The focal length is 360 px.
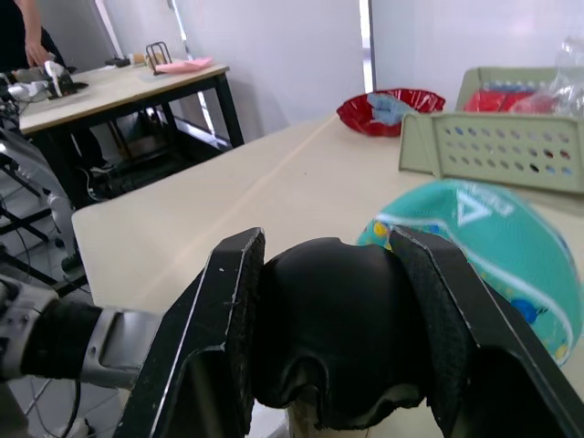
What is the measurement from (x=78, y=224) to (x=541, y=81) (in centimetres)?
82.4

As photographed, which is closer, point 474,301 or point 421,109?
point 474,301

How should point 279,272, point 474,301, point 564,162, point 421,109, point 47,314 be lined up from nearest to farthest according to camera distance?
point 474,301
point 279,272
point 47,314
point 564,162
point 421,109

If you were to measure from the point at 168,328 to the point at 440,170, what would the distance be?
1.730 feet

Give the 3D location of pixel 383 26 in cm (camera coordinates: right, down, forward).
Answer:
(23.9, -49.6, 92.6)

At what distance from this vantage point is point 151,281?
1.613ft

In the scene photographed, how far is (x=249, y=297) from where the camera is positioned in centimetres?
7.3

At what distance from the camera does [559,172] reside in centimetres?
42.2

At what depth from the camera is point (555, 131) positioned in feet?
1.332

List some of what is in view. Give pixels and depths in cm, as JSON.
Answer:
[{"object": "black T-handle", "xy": [323, 338], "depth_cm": 6.8}]

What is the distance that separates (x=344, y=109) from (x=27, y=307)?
700 millimetres

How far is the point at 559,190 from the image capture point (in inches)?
17.30

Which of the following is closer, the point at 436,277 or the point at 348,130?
the point at 436,277

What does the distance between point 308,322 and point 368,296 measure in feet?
0.044

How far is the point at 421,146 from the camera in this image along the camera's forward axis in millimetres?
530

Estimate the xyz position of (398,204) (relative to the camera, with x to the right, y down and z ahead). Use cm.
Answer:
(8.9, -1.0, 29.9)

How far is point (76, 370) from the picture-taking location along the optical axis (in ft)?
0.873

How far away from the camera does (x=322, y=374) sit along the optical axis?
0.066 metres
